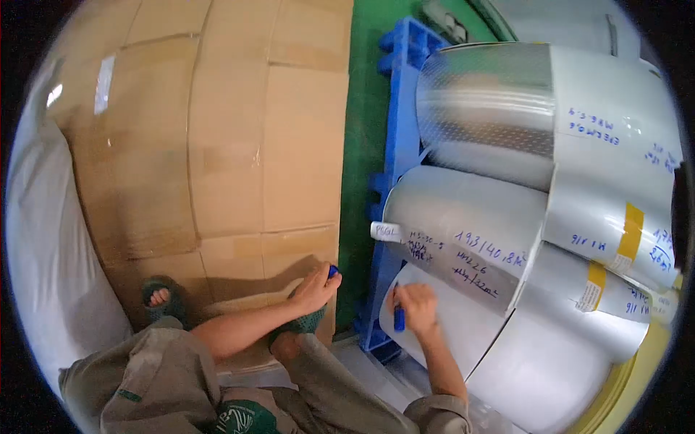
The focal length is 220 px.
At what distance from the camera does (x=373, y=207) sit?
0.60 metres

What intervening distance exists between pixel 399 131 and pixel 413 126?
50mm

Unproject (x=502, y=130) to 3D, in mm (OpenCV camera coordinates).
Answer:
(305, -175, 340)

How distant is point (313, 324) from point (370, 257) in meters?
0.26

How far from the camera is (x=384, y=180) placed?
558 millimetres

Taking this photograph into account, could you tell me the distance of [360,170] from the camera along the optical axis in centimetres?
61.5

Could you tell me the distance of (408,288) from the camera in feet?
1.29

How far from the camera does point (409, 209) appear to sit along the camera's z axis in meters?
0.47

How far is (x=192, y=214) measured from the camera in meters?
0.31

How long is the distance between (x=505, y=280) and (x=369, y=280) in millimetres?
426

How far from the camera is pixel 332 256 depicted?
1.668ft

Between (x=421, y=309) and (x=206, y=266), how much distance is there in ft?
1.36

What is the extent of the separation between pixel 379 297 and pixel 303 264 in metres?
0.29

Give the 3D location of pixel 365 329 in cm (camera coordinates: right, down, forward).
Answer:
(5.7, 38.4, 70.2)

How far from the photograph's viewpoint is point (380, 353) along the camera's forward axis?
784 millimetres

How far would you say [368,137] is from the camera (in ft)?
1.89

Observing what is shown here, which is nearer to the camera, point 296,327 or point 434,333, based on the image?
point 434,333

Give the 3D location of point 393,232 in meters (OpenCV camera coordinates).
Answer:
(0.099, 0.032, 0.494)

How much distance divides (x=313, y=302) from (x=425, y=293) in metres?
0.21
